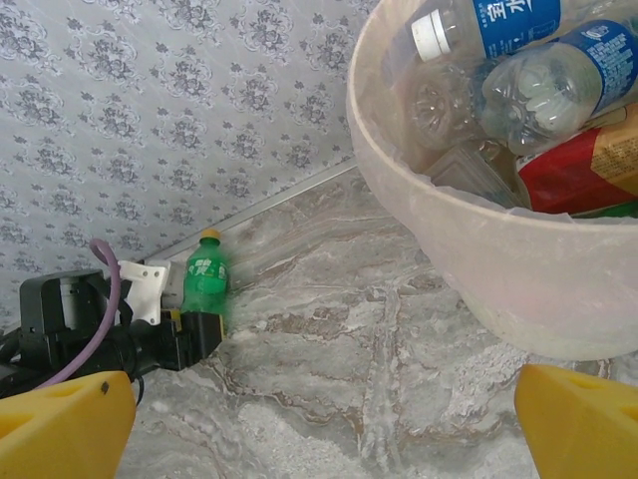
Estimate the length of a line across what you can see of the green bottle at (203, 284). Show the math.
Real span ≈ 6.3 cm
Endpoints: (183, 284), (227, 285)
Span in pixels = √((227 − 183)² + (285 − 284)²) = 44 px
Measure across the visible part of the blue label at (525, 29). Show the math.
Real span ≈ 5.0 cm
Endpoints: (480, 29), (556, 29)
Span in pixels = 556 − 480 = 76 px
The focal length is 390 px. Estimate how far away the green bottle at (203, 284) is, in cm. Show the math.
Distance = focal length × real span / span in pixels = 390 × 6.3 / 44 = 55.8 cm
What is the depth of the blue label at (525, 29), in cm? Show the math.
Distance = focal length × real span / span in pixels = 390 × 5.0 / 76 = 25.7 cm
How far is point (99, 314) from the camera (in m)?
0.39
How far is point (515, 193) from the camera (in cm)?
28.7
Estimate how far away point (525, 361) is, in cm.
39.1
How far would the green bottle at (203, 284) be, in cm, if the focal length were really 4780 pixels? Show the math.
Distance = focal length × real span / span in pixels = 4780 × 6.3 / 44 = 684.4 cm
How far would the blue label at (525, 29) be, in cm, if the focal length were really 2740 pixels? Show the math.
Distance = focal length × real span / span in pixels = 2740 × 5.0 / 76 = 180.3 cm
